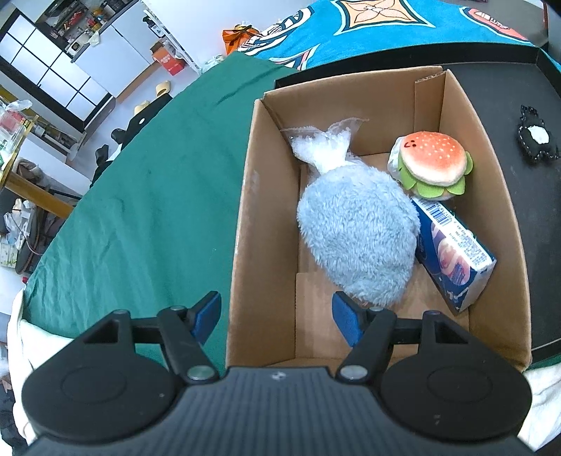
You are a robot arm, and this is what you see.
<question>Estimate the distance between the camera and the point at (189,193). In cm, please. No need to be exact.</question>
<answer>34 centimeters</answer>
<question>Estimate the distance between the camera and the point at (463,343). In cm, please. No need to be exact.</question>
<answer>6 centimeters</answer>
<question>Estimate the distance between the camera and the point at (458,264). In cm, please. No need to be exact.</question>
<answer>12 centimeters</answer>
<question>Estimate the distance between the camera and the point at (219,417). In cm, please. No need to be exact.</question>
<answer>4 centimeters</answer>
<question>Estimate the distance between the camera and the point at (477,111). In cm, please. No need to be exact.</question>
<answer>20 centimeters</answer>
<question>Estimate the distance between the camera and the point at (270,165). In cm, please. No need to be exact.</question>
<answer>18 centimeters</answer>
<question>For this image, determine the depth of the point at (368,204). In cm, please. No need to be exact.</question>
<answer>14 centimeters</answer>
<question>So how far is the point at (458,264) from the point at (463,343) (cm)? No need to be exact.</question>
<answer>7 centimeters</answer>
